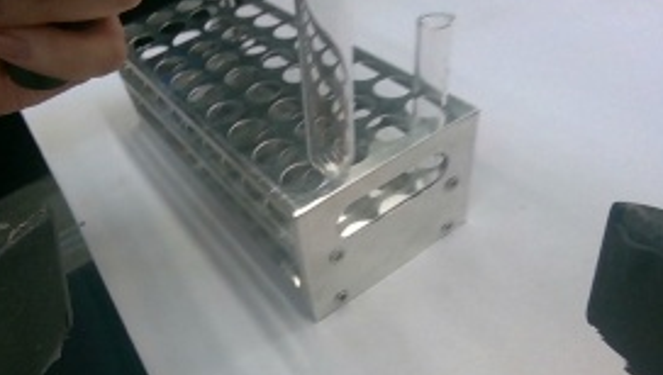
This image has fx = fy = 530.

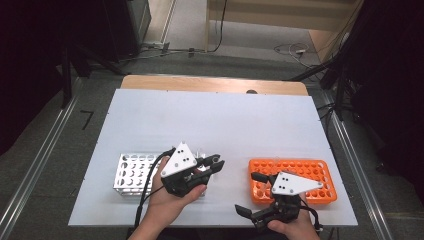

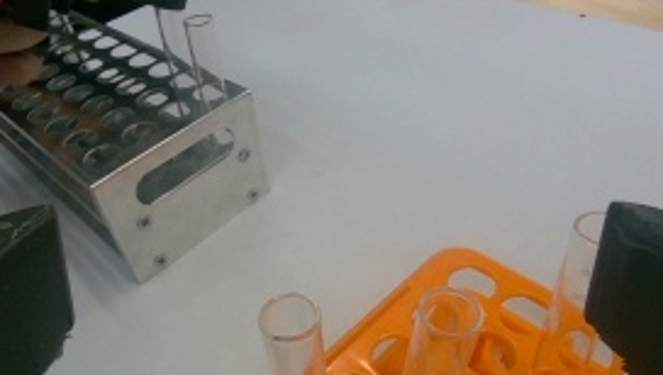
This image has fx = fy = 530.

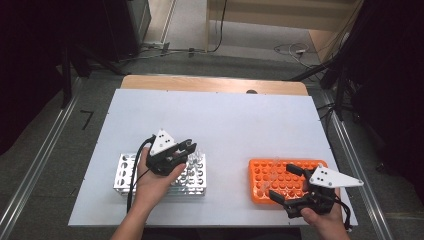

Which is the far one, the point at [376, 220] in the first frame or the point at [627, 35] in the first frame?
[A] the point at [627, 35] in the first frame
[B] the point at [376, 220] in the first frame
A
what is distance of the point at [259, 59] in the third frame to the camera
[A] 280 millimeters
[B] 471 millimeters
B
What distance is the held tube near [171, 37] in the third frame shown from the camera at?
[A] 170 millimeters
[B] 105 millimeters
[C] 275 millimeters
C
